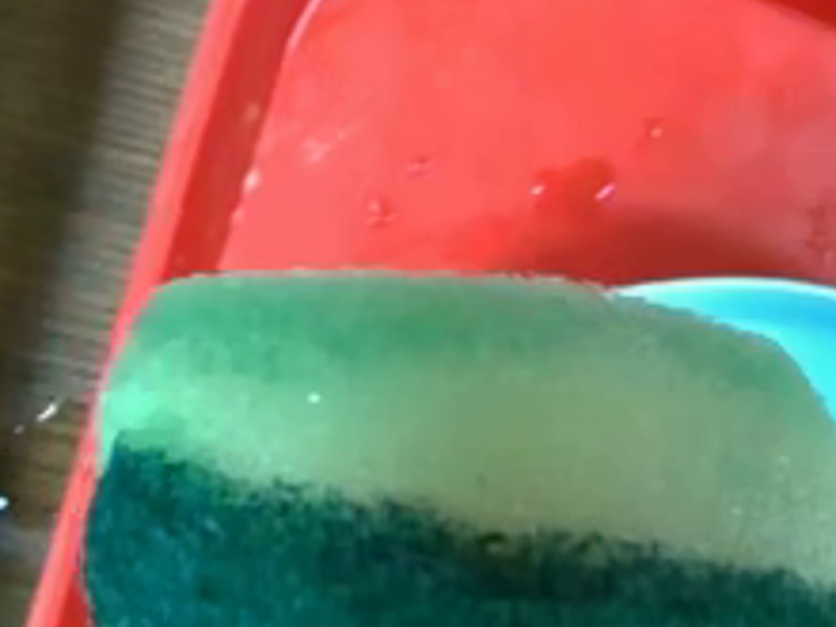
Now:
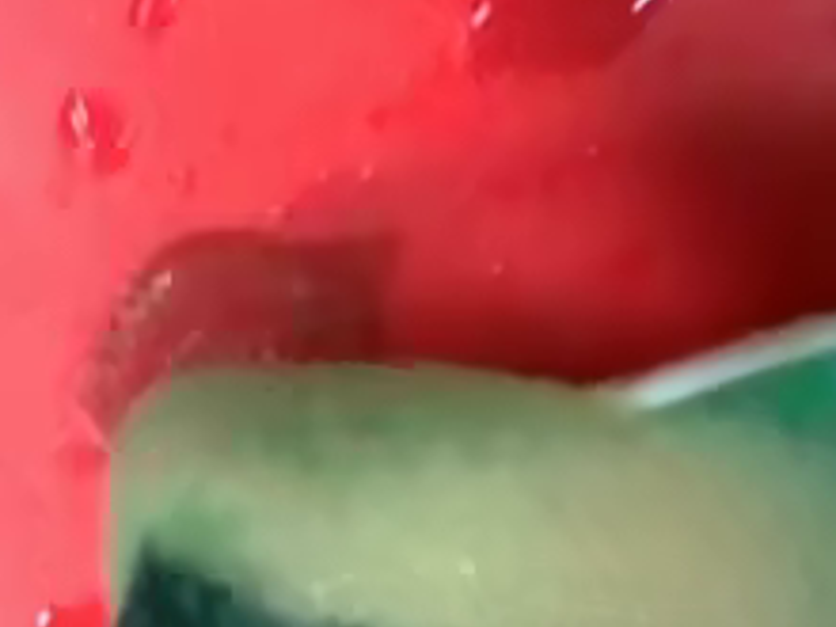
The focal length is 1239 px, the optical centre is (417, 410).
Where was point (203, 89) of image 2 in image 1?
[428, 201]
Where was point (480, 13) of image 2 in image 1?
[537, 189]
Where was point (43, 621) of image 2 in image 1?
hidden
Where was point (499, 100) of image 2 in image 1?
[541, 224]
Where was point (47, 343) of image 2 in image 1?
hidden
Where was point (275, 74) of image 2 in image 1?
[457, 200]
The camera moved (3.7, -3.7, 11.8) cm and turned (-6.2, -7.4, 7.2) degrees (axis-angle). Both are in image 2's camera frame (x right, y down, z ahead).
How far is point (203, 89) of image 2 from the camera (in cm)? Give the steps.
In image 1: (428, 201)
Lens distortion: small
Without the rotation = (428, 201) rotated by (6.2, 7.4, -7.2) degrees = (555, 48)
Disparity in x = 555 − 203 = 352 px
Pixels from centre = 555 − 417 = 138 px
Depth = (focal length × move right − pixels from centre × move ahead) / disparity = (1239 × 3.7 − 138 × 11.8) / 352 = (4584.3 − 1628.4) / 352 = 2955.9 / 352 = 8.4 cm
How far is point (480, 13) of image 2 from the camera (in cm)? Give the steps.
In image 1: (537, 189)
Lens distortion: small
Without the rotation = (537, 189) rotated by (6.2, 7.4, -7.2) degrees = (668, 17)
Disparity in x = 668 − 480 = 188 px
Pixels from centre = 668 − 417 = 251 px
Depth = (focal length × move right − pixels from centre × move ahead) / disparity = (1239 × 3.7 − 251 × 11.8) / 188 = (4584.3 − 2961.8) / 188 = 1622.5 / 188 = 8.6 cm
